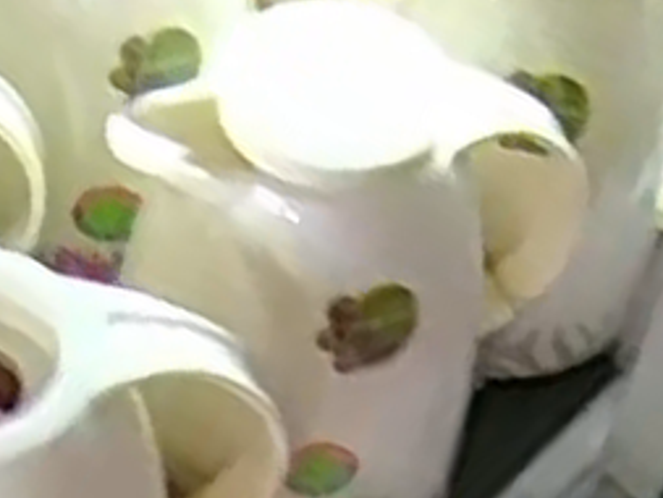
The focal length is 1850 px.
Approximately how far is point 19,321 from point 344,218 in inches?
4.62

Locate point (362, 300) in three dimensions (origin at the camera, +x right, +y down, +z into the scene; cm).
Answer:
(1.1, 1.8, 64.2)

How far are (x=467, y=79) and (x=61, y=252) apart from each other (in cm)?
19.6

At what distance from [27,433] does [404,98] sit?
229 millimetres

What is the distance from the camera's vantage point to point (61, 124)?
2.433 ft

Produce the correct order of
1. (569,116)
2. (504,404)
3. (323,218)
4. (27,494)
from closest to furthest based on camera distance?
(27,494) → (323,218) → (569,116) → (504,404)

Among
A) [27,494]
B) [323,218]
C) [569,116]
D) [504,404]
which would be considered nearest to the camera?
[27,494]

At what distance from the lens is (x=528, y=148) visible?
0.713 m

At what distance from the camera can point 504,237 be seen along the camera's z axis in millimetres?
755

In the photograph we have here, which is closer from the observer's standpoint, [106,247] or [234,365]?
[234,365]

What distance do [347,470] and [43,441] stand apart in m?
0.175

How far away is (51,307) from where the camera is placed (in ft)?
1.930

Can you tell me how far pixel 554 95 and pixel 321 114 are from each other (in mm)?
90

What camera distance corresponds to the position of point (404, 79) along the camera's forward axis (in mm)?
704

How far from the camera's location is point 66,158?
0.744 metres

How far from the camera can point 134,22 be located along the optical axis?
727 millimetres

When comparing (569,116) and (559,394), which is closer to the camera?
(569,116)

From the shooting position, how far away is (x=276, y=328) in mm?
657

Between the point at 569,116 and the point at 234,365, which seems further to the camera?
the point at 569,116

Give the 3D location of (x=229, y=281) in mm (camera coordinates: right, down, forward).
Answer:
(-36, 12, 656)

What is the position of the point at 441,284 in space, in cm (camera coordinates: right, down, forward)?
(4.0, 1.3, 68.5)

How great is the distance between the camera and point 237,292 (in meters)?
0.658
